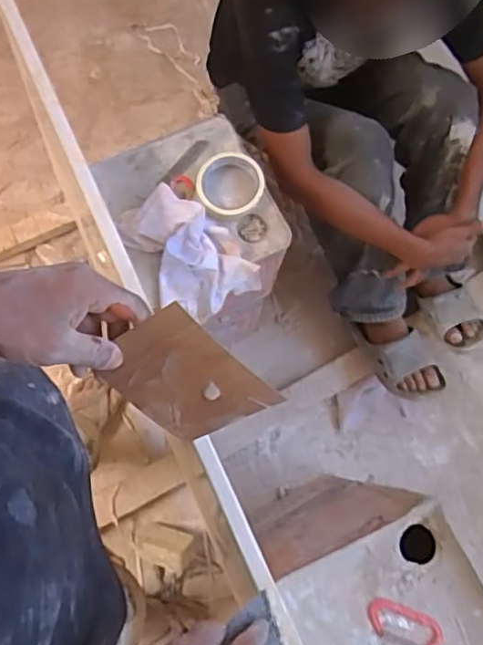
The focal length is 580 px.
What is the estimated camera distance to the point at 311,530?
0.861m

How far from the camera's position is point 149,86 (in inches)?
54.50

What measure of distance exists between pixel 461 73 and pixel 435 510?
0.709 m

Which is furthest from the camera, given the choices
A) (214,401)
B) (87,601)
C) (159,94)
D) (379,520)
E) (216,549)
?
(159,94)

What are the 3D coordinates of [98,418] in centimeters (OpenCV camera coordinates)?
(-29.5, 18.5, 122.2)

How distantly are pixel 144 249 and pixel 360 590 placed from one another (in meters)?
0.487

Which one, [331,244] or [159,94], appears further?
[159,94]

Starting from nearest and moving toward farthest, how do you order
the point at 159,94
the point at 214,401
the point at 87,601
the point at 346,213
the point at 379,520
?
1. the point at 214,401
2. the point at 87,601
3. the point at 379,520
4. the point at 346,213
5. the point at 159,94

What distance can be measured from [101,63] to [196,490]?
1.045 metres

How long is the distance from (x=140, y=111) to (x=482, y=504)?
3.701 feet

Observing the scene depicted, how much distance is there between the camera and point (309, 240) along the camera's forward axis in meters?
1.341

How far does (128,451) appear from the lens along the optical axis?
1.227m

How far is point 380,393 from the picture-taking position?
125.1cm

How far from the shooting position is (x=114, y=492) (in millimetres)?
1181

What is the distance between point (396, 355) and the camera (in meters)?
1.167

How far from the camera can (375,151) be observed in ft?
2.987

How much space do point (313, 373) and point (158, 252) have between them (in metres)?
0.568

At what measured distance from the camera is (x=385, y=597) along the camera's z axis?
0.745 meters

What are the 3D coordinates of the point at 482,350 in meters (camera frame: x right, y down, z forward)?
(0.509, 0.048, 1.283)

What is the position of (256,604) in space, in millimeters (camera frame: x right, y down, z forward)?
(11, 242, 561)

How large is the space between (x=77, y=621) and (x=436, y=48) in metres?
0.970

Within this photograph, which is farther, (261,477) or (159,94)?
(159,94)

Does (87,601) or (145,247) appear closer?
(87,601)
